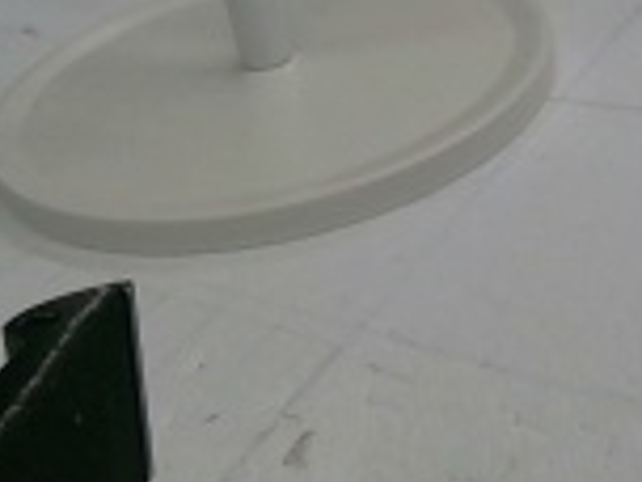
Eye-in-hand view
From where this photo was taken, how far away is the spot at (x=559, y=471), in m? Approximately 0.177 meters.
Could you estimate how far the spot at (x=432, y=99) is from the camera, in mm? Depth: 296 millimeters.
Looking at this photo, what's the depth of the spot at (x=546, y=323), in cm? The spot at (x=546, y=323) sits about 21.4 centimeters away.
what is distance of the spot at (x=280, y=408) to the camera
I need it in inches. The camera is 8.2 inches from the spot at (x=280, y=408).
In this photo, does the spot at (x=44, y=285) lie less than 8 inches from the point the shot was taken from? No.
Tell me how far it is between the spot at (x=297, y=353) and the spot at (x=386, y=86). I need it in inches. 4.6 inches or so.
